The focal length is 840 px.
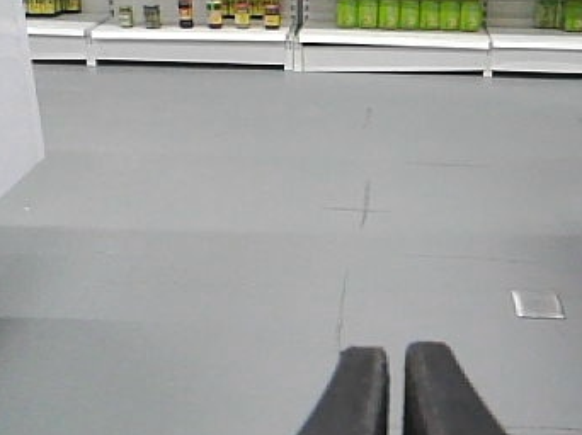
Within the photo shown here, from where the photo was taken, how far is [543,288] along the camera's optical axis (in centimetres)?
207.5

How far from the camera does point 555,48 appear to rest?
379.5 centimetres

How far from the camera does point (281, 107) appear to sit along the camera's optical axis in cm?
347.8

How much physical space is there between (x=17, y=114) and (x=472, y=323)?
1.100 meters

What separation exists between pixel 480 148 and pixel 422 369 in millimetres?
2992

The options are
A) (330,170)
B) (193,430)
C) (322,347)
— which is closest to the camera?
(193,430)

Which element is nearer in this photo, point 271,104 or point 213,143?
point 213,143

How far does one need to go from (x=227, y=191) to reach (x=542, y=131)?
128.8cm

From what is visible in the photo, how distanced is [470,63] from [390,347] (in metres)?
2.345

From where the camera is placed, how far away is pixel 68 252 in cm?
232.2

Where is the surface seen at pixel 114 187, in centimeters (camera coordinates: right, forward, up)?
(-54.7, 273.3, 9.4)

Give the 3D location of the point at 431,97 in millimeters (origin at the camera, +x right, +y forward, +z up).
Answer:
(601, 3583, 518)

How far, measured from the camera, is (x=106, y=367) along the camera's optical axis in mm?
1834

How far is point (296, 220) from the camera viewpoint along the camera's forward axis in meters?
2.482

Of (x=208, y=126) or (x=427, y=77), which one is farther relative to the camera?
(x=427, y=77)

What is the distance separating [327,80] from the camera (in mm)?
3843

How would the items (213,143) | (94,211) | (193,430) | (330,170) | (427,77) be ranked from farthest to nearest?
1. (427,77)
2. (213,143)
3. (330,170)
4. (94,211)
5. (193,430)

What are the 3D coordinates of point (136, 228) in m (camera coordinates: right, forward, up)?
(-0.429, 2.443, -0.030)

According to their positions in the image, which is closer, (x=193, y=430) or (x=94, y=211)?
(x=193, y=430)

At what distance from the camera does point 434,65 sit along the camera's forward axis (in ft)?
12.820

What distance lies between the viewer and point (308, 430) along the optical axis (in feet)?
0.298

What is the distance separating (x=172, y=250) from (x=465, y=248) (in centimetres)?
79.2

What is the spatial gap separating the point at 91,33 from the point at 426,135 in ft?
5.752
